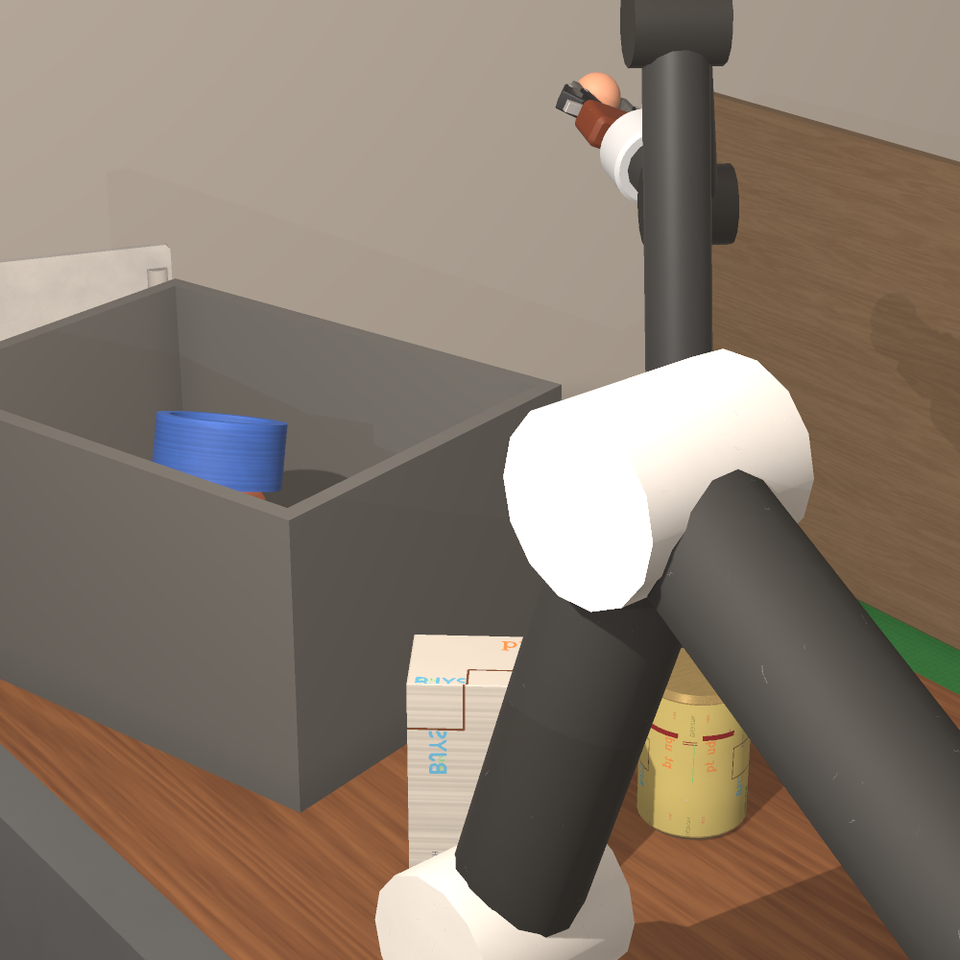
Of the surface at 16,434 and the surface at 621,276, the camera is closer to the surface at 16,434.
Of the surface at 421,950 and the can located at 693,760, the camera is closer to the surface at 421,950.
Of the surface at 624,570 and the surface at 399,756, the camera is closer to the surface at 624,570.
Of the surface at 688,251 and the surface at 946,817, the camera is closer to the surface at 946,817.
